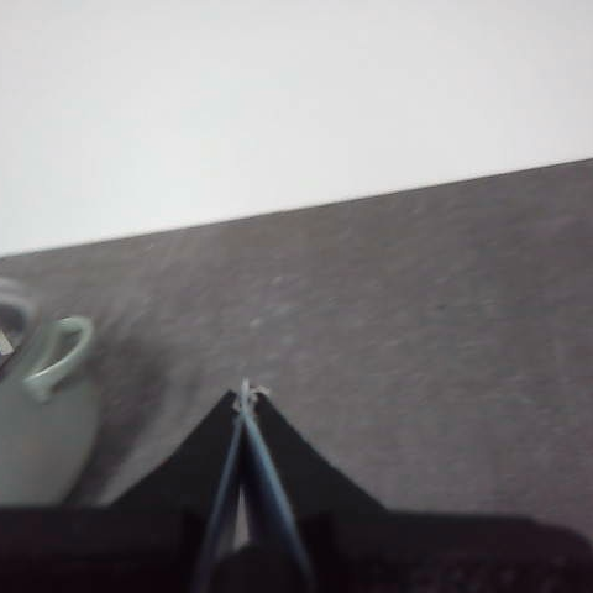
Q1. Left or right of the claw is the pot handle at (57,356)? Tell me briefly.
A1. Left, as far as I can tell.

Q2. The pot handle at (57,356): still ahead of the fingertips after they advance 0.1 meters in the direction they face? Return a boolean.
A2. true

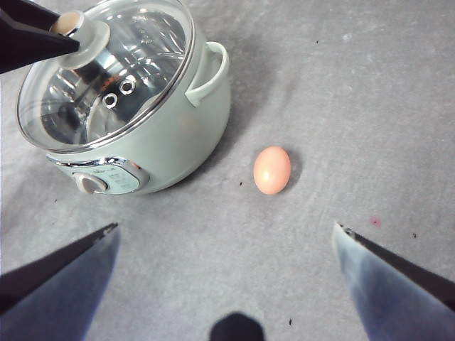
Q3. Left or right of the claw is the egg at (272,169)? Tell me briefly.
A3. Right, as far as I can tell.

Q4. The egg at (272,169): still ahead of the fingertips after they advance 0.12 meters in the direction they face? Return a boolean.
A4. true

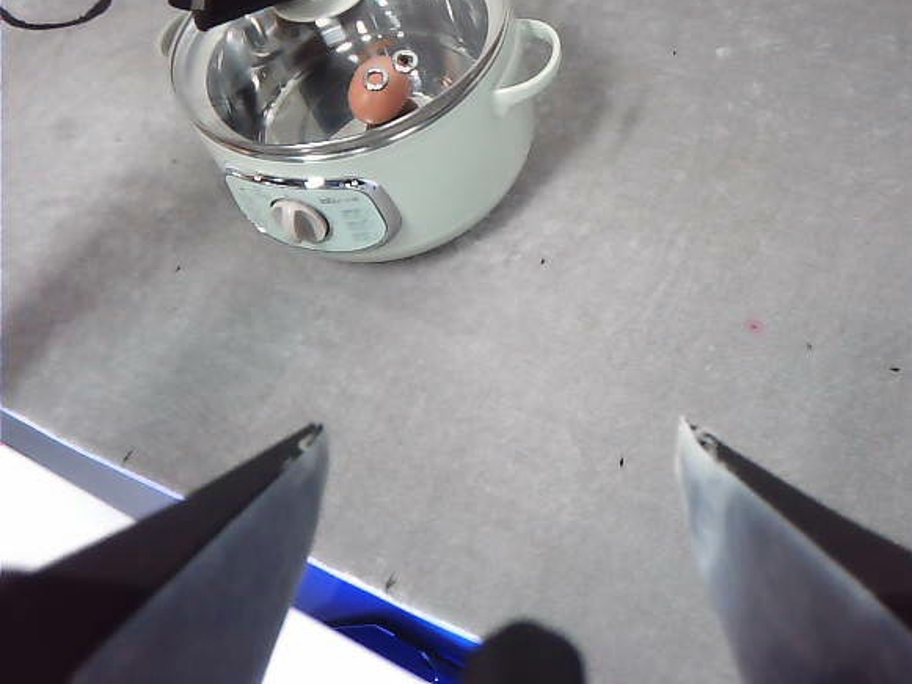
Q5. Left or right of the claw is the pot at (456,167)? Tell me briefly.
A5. Left, as far as I can tell.

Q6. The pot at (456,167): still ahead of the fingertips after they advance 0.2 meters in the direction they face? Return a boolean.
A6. true

